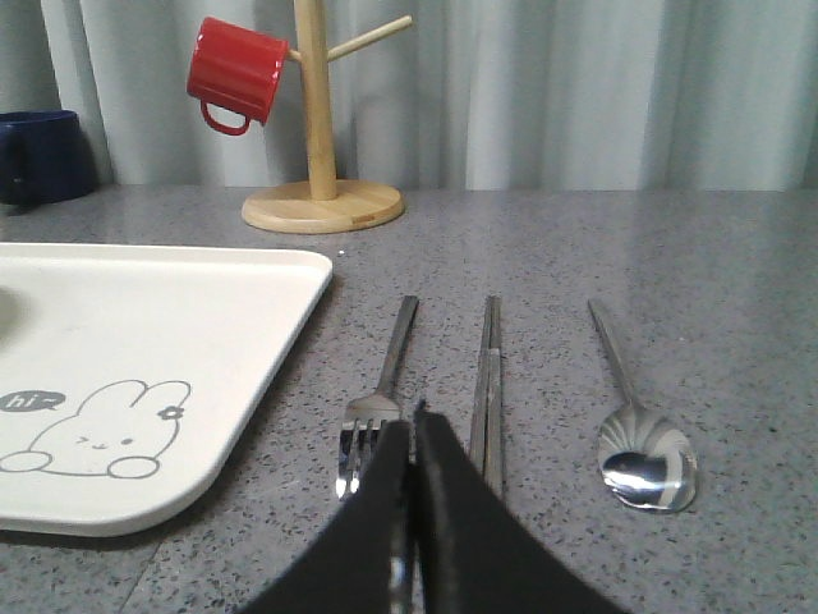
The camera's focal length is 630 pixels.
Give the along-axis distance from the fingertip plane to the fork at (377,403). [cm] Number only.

13.8

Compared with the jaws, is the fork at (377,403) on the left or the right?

left

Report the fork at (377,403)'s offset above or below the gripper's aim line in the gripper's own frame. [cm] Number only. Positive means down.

6.8

